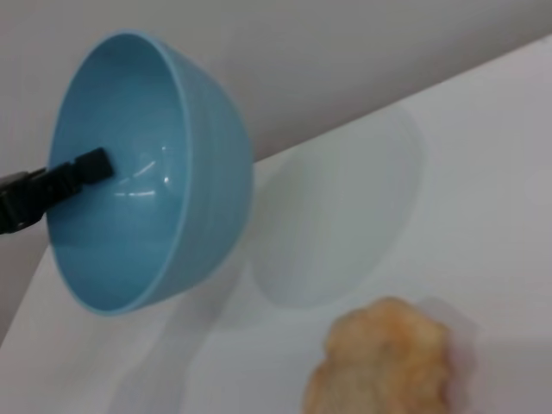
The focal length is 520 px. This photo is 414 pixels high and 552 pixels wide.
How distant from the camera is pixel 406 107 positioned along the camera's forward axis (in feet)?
1.252

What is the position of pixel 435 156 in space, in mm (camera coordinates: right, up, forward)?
(101, 34, 345)

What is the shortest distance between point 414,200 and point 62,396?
1.312 ft

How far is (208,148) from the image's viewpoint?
252 mm

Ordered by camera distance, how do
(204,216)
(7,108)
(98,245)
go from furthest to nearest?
(7,108) → (98,245) → (204,216)

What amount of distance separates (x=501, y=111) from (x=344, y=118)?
0.147 metres

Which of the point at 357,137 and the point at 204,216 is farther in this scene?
the point at 357,137

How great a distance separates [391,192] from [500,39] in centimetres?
12.5

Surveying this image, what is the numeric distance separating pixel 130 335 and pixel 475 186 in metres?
0.338

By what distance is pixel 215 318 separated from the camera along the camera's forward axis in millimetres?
419

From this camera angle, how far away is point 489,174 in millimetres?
312

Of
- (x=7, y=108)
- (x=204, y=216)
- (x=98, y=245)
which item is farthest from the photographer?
(x=7, y=108)

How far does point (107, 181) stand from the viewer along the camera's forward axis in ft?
1.123

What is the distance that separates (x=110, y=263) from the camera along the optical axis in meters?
0.326

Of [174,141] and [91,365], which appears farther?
[91,365]

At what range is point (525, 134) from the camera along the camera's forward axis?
308mm

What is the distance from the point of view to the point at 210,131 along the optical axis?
0.255 metres

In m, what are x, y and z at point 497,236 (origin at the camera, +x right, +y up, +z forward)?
(0.119, -0.016, 0.292)

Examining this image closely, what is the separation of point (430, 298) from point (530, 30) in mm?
189

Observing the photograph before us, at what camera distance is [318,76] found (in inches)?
16.12

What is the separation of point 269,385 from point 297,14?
254 mm

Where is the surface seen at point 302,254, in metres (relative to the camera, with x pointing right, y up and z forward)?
(0.015, -0.035, 0.387)

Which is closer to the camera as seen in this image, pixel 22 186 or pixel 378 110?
pixel 22 186
